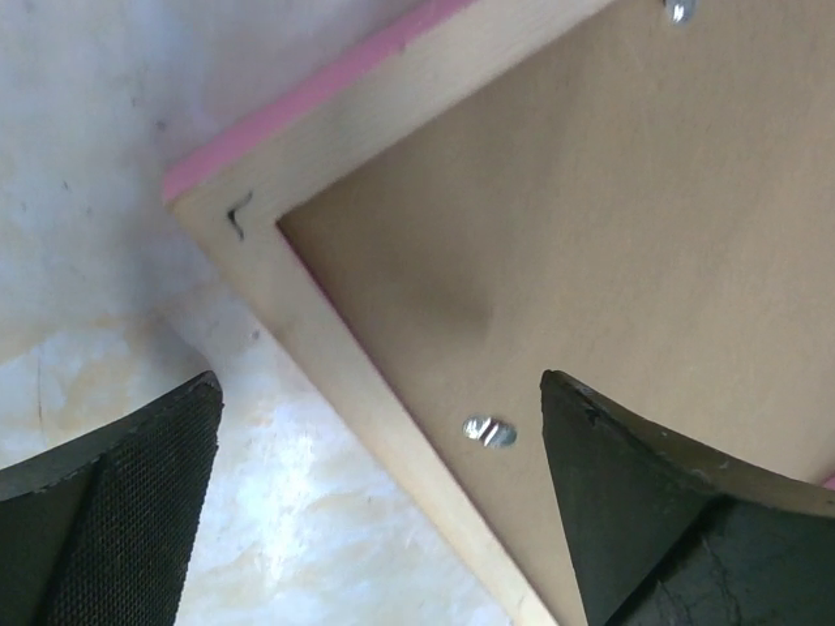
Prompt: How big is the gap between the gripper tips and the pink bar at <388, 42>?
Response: 8.3 centimetres

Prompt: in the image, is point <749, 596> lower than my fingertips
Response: Yes

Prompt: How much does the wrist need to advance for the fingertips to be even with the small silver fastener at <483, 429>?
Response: 1.4 centimetres

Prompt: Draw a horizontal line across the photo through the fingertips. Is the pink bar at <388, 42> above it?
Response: Yes

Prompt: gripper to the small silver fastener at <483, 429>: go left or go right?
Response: Right

